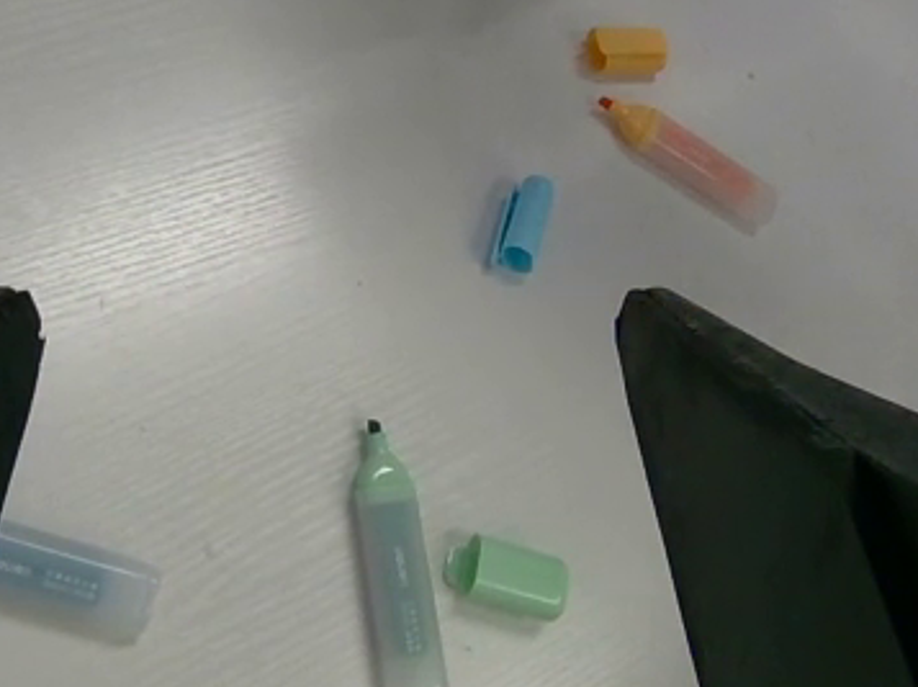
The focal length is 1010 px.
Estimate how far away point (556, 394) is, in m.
0.424
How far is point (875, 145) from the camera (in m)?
0.554
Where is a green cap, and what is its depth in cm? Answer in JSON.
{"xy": [515, 580], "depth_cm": 37.1}
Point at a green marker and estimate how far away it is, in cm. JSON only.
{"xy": [384, 490], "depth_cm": 37.2}
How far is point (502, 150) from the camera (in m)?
0.461
